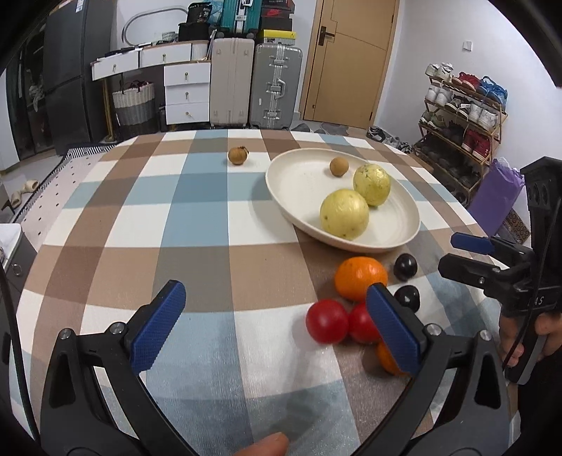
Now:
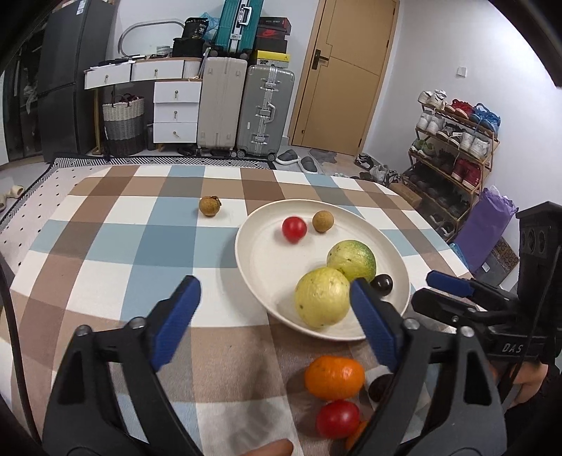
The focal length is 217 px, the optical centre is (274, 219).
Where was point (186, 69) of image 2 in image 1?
[194, 51]
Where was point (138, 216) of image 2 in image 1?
[172, 169]
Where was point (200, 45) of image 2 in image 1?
[206, 28]
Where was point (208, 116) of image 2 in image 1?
[219, 95]
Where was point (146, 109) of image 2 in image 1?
[156, 93]
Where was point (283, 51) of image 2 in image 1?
[289, 29]
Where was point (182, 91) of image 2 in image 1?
[192, 73]
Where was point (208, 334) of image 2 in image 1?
[244, 250]
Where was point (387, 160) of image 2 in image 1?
[398, 133]
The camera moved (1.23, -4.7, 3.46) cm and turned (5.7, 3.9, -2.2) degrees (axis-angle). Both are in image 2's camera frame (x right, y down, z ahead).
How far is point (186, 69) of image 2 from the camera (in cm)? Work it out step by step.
Match in image 1: (194, 51)
Lens distortion: too large to triangulate
Depth by eye ≈ 112.3 cm
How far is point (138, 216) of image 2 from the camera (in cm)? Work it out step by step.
Match in image 1: (172, 169)
Lens distortion: too large to triangulate
Depth by eye ≈ 24.1 cm
